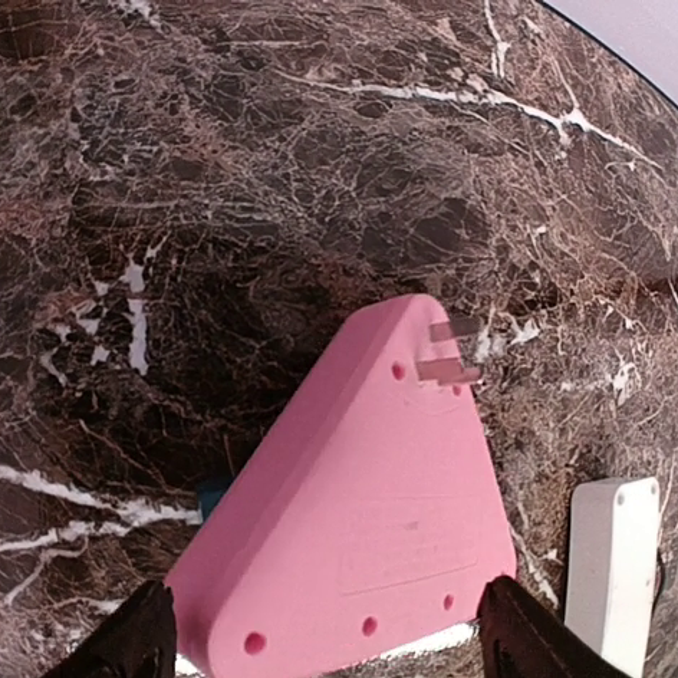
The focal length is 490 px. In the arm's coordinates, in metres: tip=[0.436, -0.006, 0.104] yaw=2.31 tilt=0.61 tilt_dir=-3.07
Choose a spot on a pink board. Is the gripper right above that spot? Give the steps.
Pink board: at (358, 537)
Spot straight below the gripper: (303, 577)
Error right in the image ≈ 0.019 m
Error up in the image ≈ 0.004 m
Image right, in the arm's axes = (cos(yaw), sin(yaw)) = (cos(2.31), sin(2.31)) = (-0.674, 0.739)
Image up, in the arm's axes = (-sin(yaw), cos(yaw)) = (-0.739, -0.674)
Move = error right × image right + error up × image up = 0.019 × (-0.674, 0.739) + 0.004 × (-0.739, -0.674) = (-0.016, 0.011) m
Goal = tip + move = (0.436, -0.006) + (-0.016, 0.011) = (0.420, 0.005) m
Distance to move = √((-0.016)² + 0.011²) = 0.019 m
Lined up (within 0.02 m)? 0.019 < 0.02, so yes
